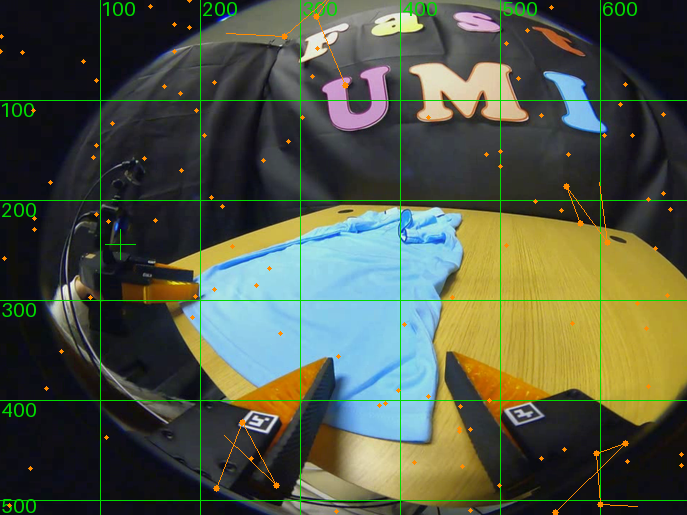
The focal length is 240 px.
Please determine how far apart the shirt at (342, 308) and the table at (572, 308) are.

The real-world distance between the shirt at (342, 308) and the table at (572, 308) is approximately 0.268 m.

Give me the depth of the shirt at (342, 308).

The camera sees the shirt at (342, 308) at a depth of 0.248 m.

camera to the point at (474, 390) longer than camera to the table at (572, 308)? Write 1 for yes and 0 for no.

0

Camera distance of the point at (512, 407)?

The z-distance from the camera to the point at (512, 407) is 0.058 m.

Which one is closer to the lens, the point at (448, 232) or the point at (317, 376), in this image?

Of the point at (448, 232) and the point at (317, 376), nearest the camera position is the point at (317, 376).

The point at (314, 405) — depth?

Along the camera's viewing axis, the point at (314, 405) is 0.094 m out.

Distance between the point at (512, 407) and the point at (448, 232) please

The vector from the point at (512, 407) to the point at (448, 232) has a length of 0.387 m.

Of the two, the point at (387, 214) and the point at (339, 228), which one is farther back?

Between the point at (339, 228) and the point at (387, 214), the one that lies farther from the camera is the point at (387, 214).

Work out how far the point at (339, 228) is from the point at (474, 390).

The segment joining the point at (339, 228) and the point at (474, 390) has a length of 0.461 m.

